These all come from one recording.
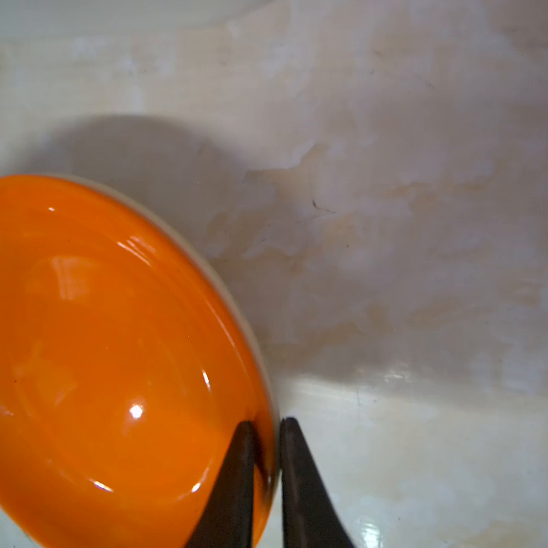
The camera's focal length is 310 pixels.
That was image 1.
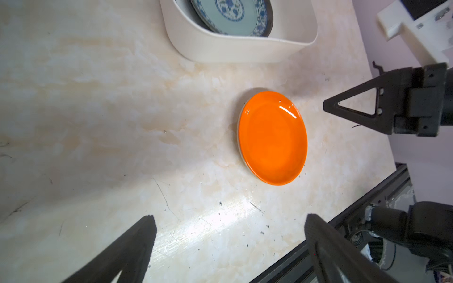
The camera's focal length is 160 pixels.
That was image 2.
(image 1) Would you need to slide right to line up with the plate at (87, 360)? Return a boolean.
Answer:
false
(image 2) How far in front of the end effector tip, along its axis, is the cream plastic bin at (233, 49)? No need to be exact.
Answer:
18 cm
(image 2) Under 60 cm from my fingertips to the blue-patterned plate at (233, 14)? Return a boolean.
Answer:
true
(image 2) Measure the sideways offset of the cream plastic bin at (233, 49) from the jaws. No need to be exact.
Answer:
right 1 cm
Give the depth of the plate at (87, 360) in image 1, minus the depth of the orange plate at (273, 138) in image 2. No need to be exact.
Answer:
-18 cm
